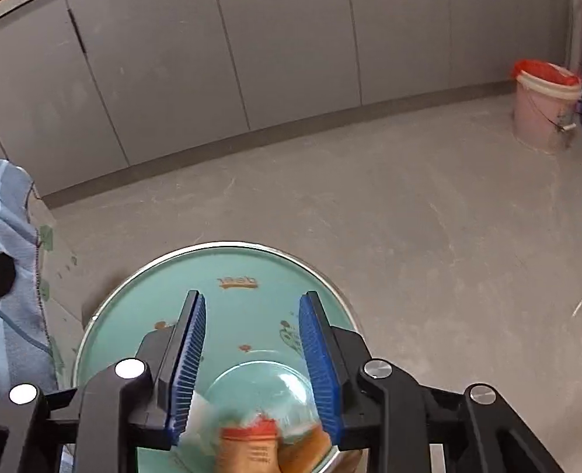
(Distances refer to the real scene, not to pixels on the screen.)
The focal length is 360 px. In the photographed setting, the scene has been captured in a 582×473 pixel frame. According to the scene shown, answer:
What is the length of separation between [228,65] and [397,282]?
2.520ft

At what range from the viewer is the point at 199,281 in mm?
315

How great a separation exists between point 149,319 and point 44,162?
1.029m

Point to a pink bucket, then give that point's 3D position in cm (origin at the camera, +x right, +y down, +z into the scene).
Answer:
[542, 110], at (81.5, -37.4, 88.9)

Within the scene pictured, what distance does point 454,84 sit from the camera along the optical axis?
1.205 m

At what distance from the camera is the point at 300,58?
40.08 inches

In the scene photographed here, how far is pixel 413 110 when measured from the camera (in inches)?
49.32

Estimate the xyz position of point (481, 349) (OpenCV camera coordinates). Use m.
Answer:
(0.365, 0.216, 0.594)

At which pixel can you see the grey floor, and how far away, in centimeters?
(422,227), 84.6 centimeters

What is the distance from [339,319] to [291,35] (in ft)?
3.180

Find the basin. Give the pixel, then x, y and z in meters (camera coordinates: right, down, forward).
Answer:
(131,338), at (-0.141, 0.094, 0.293)

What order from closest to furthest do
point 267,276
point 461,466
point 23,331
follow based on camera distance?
1. point 461,466
2. point 23,331
3. point 267,276

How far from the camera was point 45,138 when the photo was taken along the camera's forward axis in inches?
37.03

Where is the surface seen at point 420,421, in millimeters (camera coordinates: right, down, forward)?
(27, 37, 63)

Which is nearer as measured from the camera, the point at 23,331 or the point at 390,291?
the point at 23,331

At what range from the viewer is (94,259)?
921 millimetres

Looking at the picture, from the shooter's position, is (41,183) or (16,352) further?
(41,183)

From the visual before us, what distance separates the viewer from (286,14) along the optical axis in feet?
2.995

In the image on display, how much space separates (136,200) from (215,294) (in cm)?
88.2

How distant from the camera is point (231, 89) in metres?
1.030

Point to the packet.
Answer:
[250,458]
